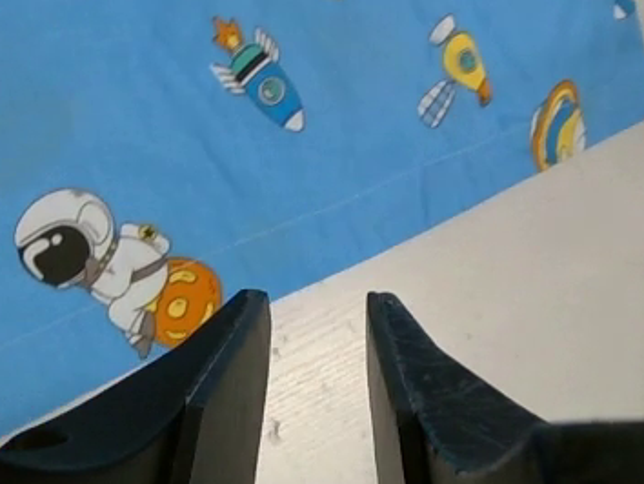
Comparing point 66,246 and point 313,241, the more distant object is point 313,241.
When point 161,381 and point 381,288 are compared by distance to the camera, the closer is point 161,381.
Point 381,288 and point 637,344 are 0.181m apart.
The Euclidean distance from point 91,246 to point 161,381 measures 0.192m.
